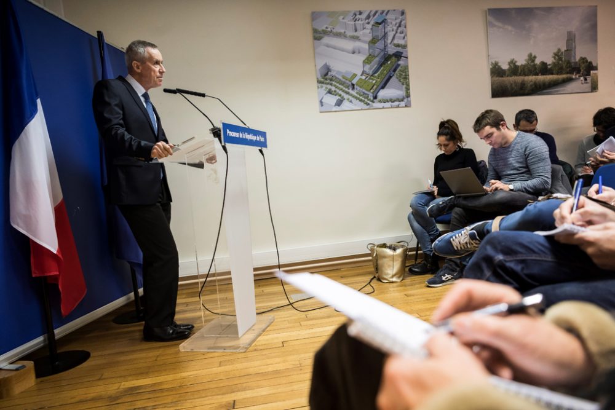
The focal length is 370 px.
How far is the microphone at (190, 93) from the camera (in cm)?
208.6
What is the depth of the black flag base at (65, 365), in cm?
190.7
